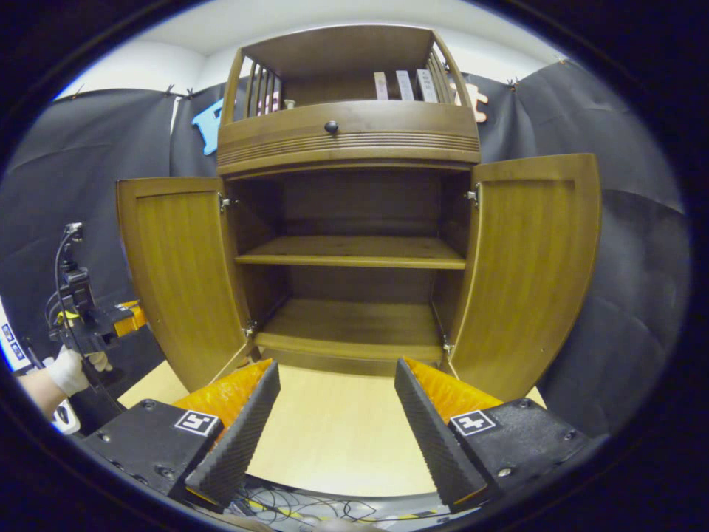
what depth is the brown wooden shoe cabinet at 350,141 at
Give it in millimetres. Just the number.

401

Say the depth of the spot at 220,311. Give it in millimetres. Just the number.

486

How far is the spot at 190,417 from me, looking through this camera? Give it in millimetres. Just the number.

58

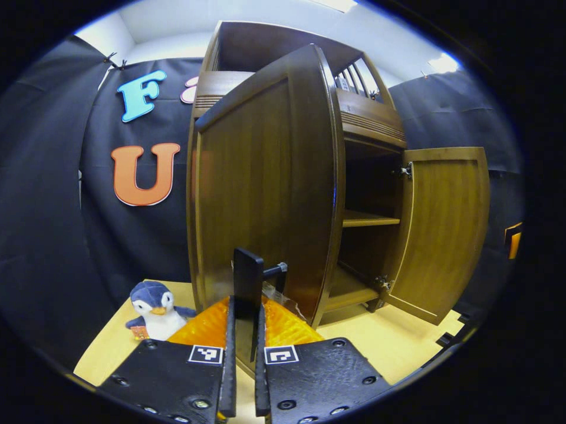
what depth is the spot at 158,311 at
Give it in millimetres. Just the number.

271

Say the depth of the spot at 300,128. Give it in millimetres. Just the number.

141

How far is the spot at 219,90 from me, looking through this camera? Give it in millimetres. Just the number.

273

